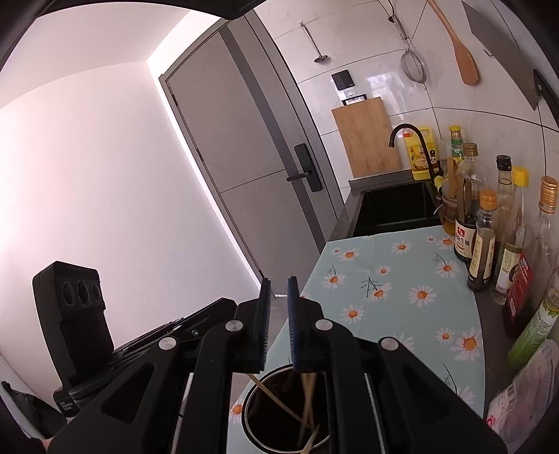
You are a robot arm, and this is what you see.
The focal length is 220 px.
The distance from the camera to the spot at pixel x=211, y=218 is 160.8 centimetres.
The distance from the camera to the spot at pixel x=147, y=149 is 119.6 centimetres.
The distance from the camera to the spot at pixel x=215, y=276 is 157.9 centimetres.
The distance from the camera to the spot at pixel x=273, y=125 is 109.1 centimetres.
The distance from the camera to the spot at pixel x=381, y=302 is 39.2 centimetres.
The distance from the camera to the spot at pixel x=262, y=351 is 7.1 centimetres.
